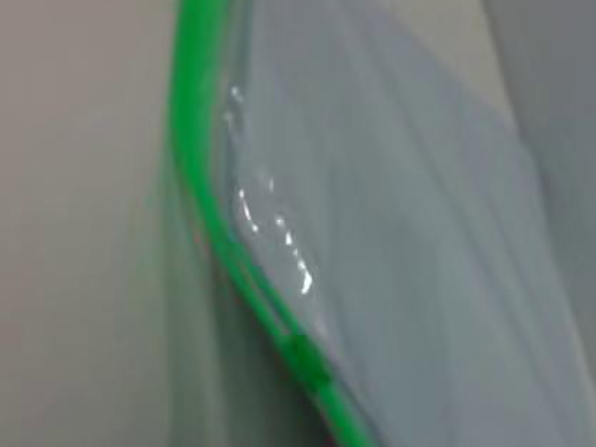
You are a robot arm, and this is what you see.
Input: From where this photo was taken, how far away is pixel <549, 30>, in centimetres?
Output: Roughly 45.7 centimetres.
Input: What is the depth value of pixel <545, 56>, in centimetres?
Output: Somewhere near 45.7 centimetres.
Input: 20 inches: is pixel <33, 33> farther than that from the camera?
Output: no
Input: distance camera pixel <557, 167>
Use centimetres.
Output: The depth is 44.2 centimetres.
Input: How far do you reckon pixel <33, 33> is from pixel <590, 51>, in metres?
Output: I get 0.309 metres.
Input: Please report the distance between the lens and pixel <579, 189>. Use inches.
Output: 17.0 inches from the camera.
